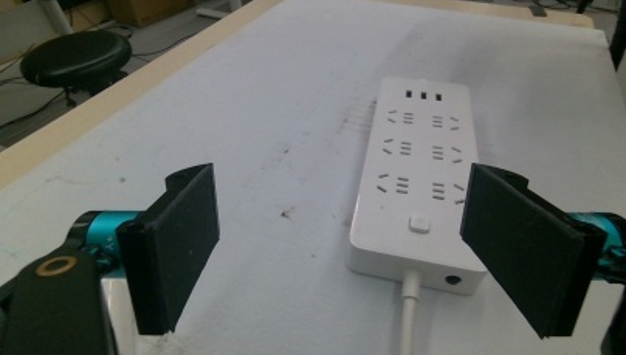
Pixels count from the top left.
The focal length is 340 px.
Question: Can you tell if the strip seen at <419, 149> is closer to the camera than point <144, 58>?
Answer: yes

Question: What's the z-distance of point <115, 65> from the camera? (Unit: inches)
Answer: around 42.0 in

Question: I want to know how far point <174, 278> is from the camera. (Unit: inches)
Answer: around 3.0 in

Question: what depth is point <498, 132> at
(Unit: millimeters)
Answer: around 332 mm

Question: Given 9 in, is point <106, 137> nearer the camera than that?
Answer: no

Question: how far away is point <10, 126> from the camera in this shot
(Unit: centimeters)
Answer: around 154.4 cm

